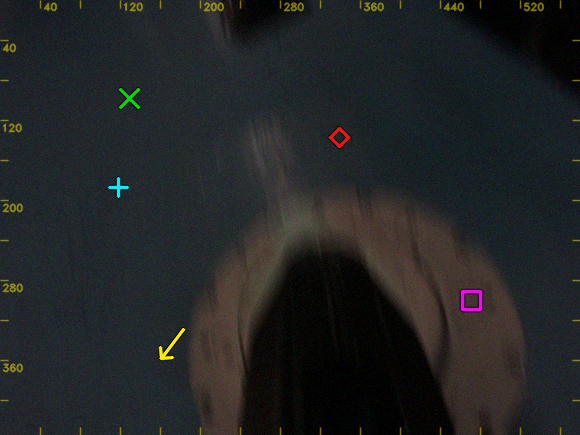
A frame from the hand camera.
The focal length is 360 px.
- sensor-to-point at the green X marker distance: 290 mm.
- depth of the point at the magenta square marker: 115 mm.
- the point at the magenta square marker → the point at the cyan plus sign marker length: 207 mm.
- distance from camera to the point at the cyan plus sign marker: 226 mm.
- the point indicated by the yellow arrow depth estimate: 151 mm.
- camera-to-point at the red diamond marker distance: 203 mm.
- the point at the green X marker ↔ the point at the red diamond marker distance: 190 mm.
